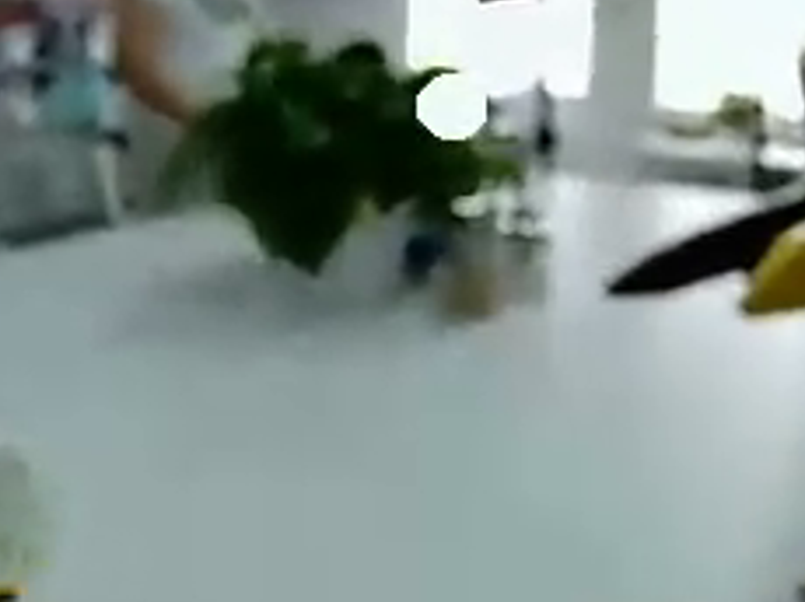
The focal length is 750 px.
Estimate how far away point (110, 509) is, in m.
0.440
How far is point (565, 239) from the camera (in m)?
1.246
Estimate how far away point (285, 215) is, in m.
0.790
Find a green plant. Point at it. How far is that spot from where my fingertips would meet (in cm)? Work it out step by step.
Where the fingertips would meet: at (378, 569), depth ≈ 12.4 cm
Green plant: at (320, 145), depth ≈ 72.3 cm
Forward = object depth - fingertip depth = 72.3 - 12.4 = 59.9 cm
Right of the fingertips ≈ -6.9 cm
Down from the fingertips ≈ -18.4 cm
Distance = sqrt(forward^2 + right^2 + down^2) = sqrt(59.9^2 + (-6.9)^2 + (-18.4)^2) = 63.0 cm
